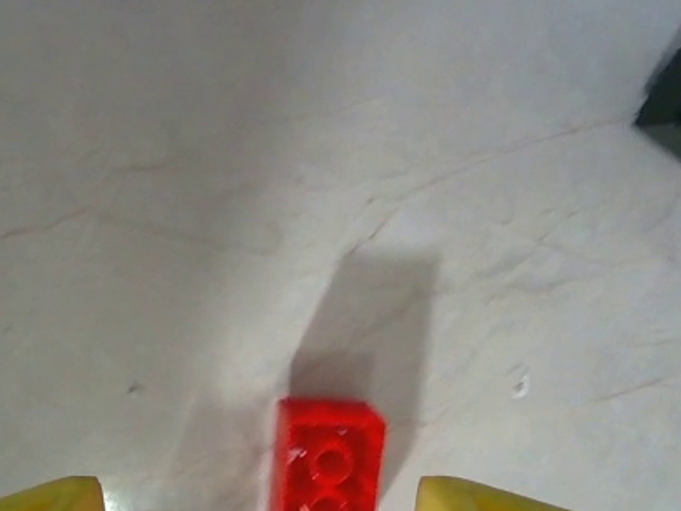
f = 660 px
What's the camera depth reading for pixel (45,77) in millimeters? I'd say 188 mm.
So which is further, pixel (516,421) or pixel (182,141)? Pixel (516,421) is the more distant one.
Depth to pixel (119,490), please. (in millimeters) 209 mm, roughly.
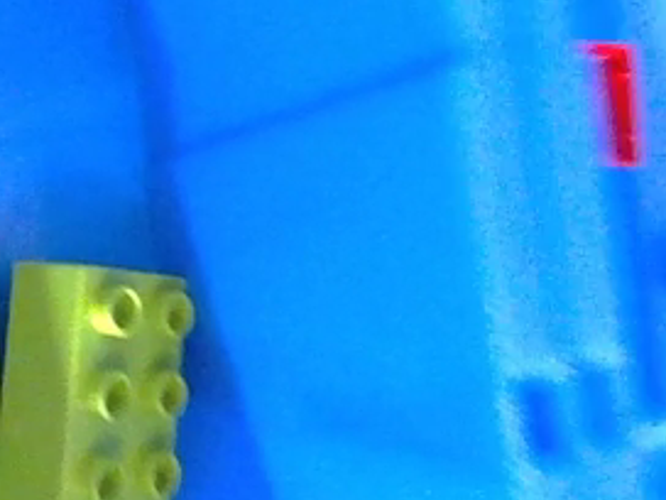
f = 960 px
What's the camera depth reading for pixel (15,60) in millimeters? I'd say 197 mm.
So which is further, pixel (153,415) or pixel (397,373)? Pixel (153,415) is the more distant one.
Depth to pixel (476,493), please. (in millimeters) 134 mm, roughly.
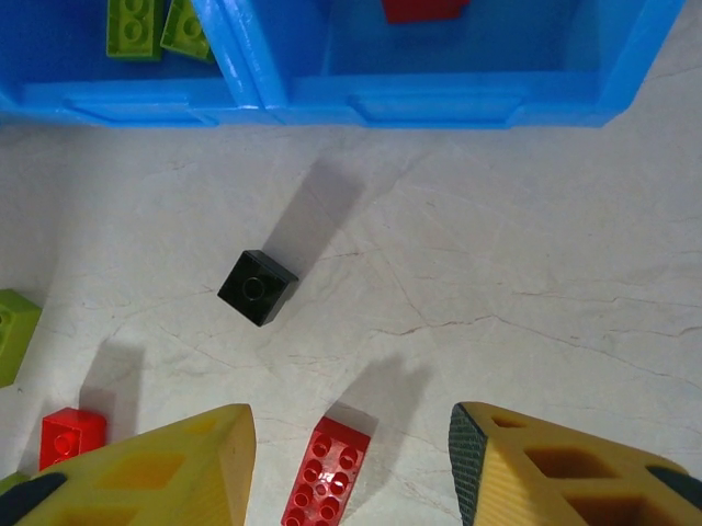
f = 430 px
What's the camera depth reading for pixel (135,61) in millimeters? I'd say 266 mm.
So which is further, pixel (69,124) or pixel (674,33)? Pixel (69,124) is the more distant one.
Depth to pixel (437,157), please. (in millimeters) 236 mm, roughly.
